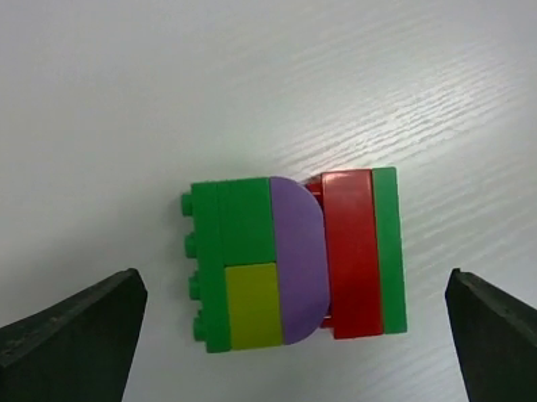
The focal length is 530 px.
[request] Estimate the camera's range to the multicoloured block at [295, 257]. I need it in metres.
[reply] 0.196 metres
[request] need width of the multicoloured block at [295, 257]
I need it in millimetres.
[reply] 75 millimetres
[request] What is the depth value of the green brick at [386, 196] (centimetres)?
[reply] 19.9 centimetres
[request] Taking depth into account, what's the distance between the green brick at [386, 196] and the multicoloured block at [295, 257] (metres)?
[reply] 0.041 metres
